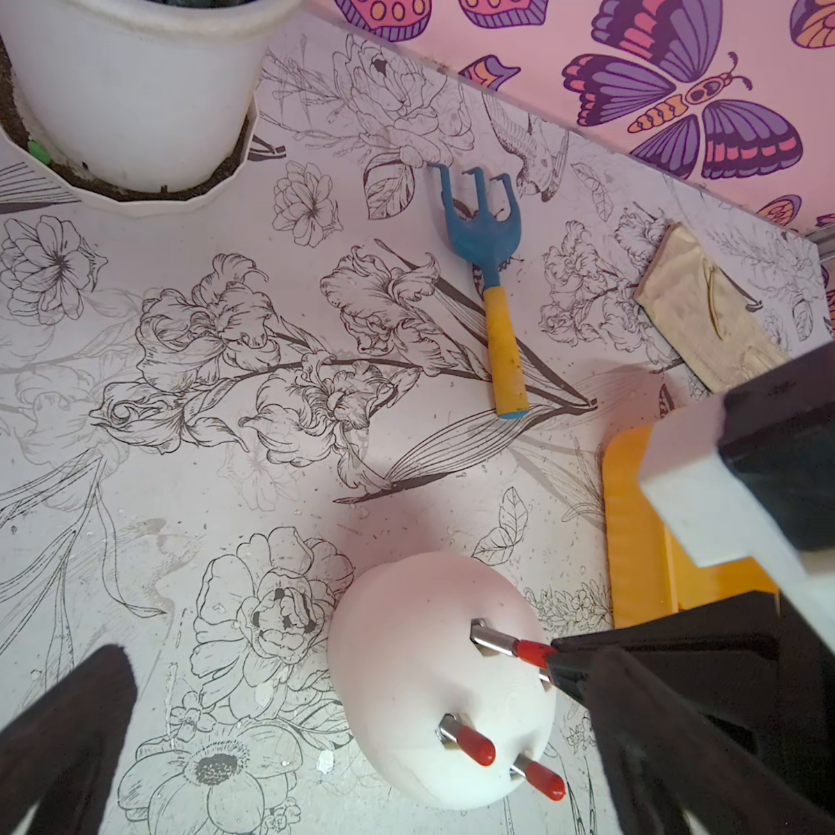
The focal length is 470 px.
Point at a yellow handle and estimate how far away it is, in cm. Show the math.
Pixel: (504, 352)
Endpoints: (495, 286), (513, 417)
Size in the image = sqrt((513 - 495)^2 + (417 - 286)^2) = 132 px
Actual size: about 10.3 cm
Distance = focal length * actual size / size in the image = 470 * 10.3 / 132 = 36.7 cm
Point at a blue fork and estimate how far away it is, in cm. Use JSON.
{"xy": [485, 239], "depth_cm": 39.3}
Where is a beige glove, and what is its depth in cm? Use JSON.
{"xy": [694, 303], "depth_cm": 52.2}
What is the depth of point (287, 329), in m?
0.330
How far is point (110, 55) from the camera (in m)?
0.203
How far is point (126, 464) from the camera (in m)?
0.275
